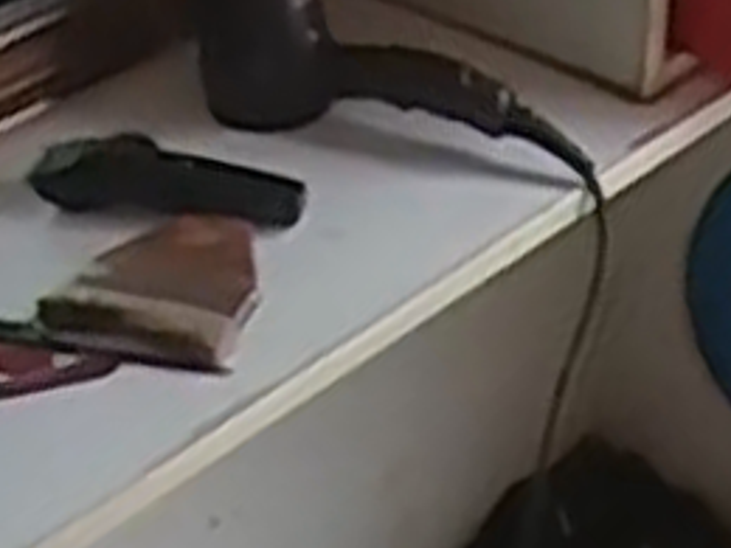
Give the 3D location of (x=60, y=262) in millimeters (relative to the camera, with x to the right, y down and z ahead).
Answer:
(-178, -6, 1109)

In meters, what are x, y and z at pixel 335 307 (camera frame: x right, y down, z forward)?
(-0.017, 0.020, 1.111)

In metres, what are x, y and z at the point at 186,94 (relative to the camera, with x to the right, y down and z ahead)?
(-0.115, -0.116, 1.235)

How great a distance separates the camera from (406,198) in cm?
112.6

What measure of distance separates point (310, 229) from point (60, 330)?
15.9 centimetres

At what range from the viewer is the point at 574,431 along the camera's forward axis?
1.867m

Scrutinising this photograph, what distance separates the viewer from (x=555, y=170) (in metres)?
1.124

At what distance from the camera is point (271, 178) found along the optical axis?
1141mm

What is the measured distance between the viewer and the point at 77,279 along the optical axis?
3.573 ft

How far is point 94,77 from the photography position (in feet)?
4.026

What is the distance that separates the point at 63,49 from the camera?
120.3cm

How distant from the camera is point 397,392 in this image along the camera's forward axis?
1246 millimetres

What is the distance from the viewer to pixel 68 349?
3.411 feet
